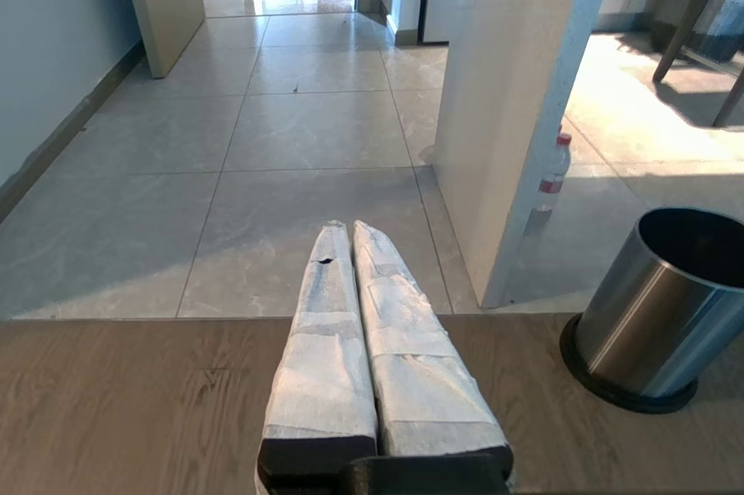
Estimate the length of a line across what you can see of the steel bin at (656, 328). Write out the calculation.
Physical size ≈ 36.5 cm
Endpoints: (607, 401), (732, 218)
Size in pixels = √((732 − 607)² + (401 − 218)²) = 222 px
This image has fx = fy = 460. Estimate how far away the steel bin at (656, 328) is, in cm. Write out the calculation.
Distance from the camera = focal length × physical size ÷ size in pixels = 460 × 36.5 ÷ 222 = 75.6 cm
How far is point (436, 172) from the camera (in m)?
1.400
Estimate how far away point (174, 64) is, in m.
2.244
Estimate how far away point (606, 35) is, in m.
2.354
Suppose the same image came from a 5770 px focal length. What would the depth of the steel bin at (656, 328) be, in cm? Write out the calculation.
Distance from the camera = focal length × physical size ÷ size in pixels = 5770 × 36.5 ÷ 222 = 948.7 cm
